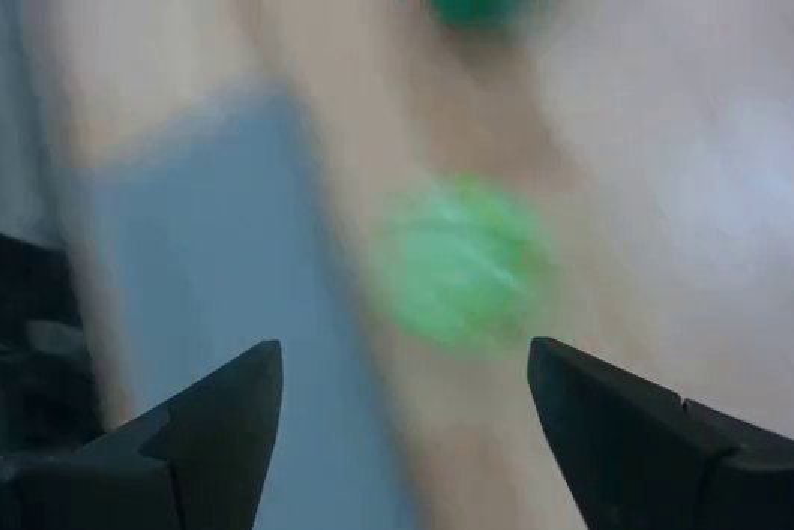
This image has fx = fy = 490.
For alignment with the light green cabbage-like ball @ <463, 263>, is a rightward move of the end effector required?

yep

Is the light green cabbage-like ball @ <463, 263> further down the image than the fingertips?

Nope.

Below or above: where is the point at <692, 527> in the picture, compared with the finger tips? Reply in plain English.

In the picture, the point at <692, 527> is below the finger tips.

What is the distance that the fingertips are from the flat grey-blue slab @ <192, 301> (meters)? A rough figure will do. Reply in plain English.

The gap is 0.13m.

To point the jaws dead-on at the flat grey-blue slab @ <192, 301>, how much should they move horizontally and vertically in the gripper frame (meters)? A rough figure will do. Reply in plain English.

Move the gripper 0.08m left and 0.03m down.

